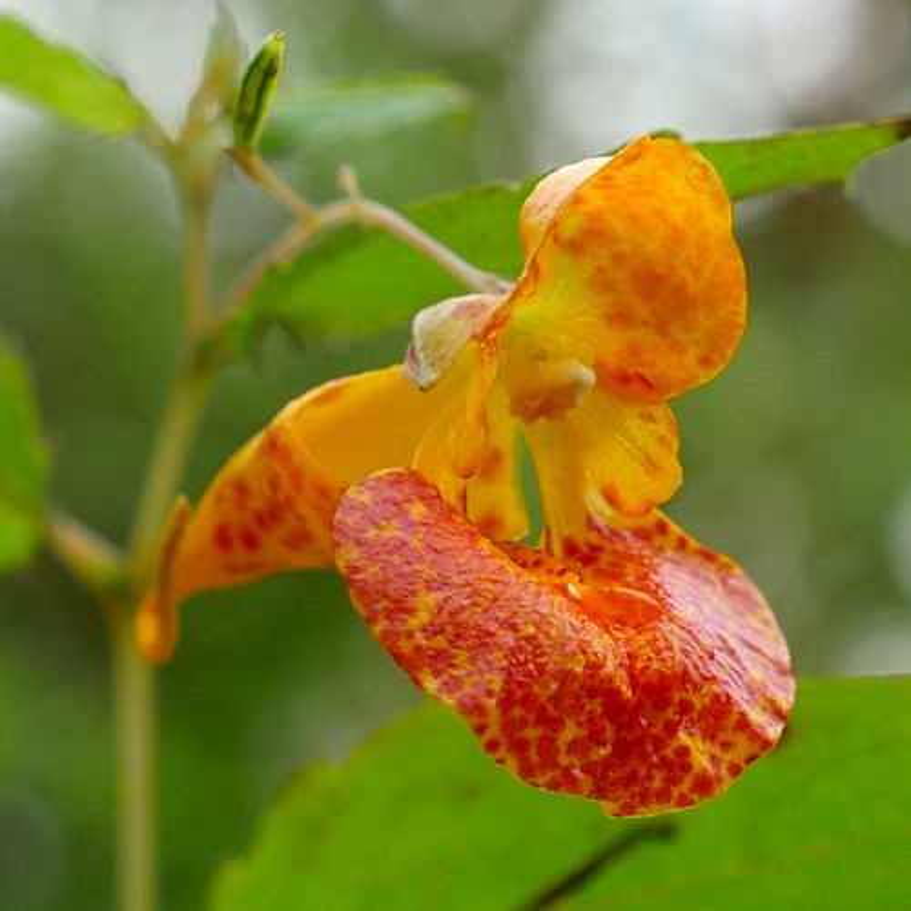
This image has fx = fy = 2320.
Q: From this photo, how wide is the orange flower at (603, 450)? (Unit: m) Digits only.
A: 0.023
Q: Say how far the orange flower at (603, 450) is from the leaf at (381, 270). (Unit: m) Digits only.
A: 0.015
Q: How far away from the viewer does the white flower part at (445, 336) sit? (Unit: m) Digits only.
A: 0.098
Q: what depth is the orange flower at (603, 450) at
(Unit: m) Digits only.
A: 0.108
